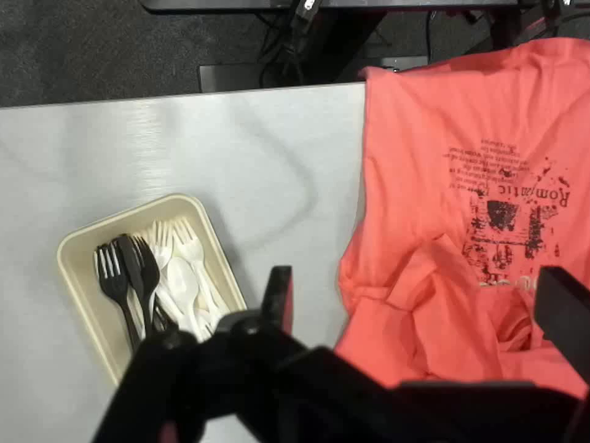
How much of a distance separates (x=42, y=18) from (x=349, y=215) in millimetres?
1118

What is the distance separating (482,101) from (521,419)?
0.52 m

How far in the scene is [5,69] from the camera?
1228 millimetres

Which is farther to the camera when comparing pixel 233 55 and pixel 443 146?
pixel 233 55

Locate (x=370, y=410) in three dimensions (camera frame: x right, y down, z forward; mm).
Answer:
(14, 34, 79)

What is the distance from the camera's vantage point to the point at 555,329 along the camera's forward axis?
0.14 m

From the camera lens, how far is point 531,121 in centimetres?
53.7

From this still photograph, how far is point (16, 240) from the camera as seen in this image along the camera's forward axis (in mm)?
508

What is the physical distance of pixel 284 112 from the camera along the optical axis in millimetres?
517

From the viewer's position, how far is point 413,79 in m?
0.52

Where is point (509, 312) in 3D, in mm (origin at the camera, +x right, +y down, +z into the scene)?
(271, 116, 554)

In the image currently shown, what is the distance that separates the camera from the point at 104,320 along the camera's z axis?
50.0 centimetres

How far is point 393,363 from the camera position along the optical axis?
54.4 centimetres

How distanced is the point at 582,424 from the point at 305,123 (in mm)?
473

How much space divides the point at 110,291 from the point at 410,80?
41.2 centimetres

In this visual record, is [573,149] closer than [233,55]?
Yes

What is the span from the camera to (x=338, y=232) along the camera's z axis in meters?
0.54

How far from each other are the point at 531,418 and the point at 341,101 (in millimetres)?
470

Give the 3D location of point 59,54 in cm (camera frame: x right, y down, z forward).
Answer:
(-61.8, -44.0, 123.3)

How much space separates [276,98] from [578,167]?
0.39m
